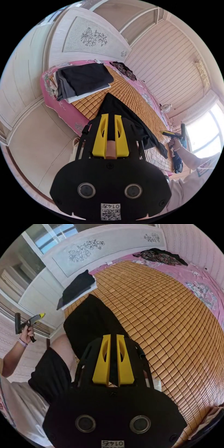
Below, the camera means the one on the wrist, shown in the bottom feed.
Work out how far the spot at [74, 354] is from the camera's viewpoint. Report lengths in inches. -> Its depth is about 12.4 in.
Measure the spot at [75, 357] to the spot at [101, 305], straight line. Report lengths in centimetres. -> 27.2 cm or so.
